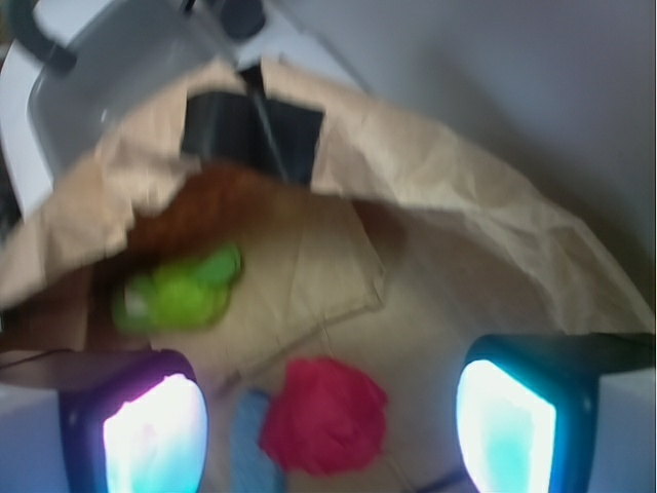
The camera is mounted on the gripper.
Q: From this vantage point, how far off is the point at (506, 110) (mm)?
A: 190 mm.
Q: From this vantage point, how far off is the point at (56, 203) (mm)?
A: 106 mm.
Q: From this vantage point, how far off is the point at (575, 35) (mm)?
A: 185 mm.
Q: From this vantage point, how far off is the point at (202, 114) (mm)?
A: 87 mm.
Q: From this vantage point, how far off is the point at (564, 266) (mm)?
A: 82 mm.
